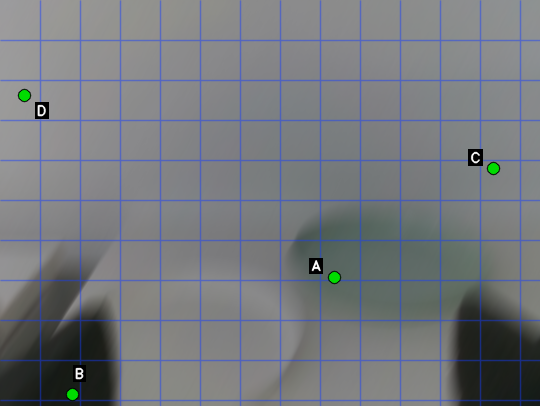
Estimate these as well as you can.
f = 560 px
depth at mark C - 638 mm
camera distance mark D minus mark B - 533 mm
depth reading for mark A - 562 mm
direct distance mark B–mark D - 606 mm
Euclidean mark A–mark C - 233 mm
